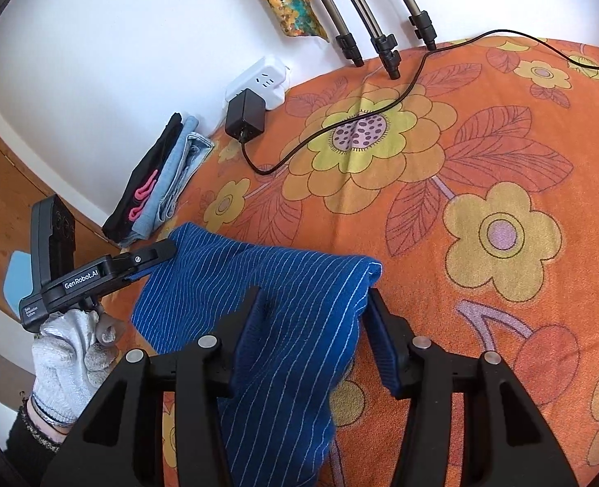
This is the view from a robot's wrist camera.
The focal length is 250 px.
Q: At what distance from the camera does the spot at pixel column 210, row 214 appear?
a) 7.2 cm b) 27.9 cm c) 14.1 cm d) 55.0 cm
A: b)
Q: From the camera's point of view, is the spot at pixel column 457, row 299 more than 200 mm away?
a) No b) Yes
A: a)
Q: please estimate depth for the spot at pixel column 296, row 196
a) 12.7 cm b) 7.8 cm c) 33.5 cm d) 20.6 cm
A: d)
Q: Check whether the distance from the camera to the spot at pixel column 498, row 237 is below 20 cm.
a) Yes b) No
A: a)
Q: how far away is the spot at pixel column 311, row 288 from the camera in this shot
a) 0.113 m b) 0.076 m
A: a)
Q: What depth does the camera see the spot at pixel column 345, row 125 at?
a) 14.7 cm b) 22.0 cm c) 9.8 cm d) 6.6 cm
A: b)
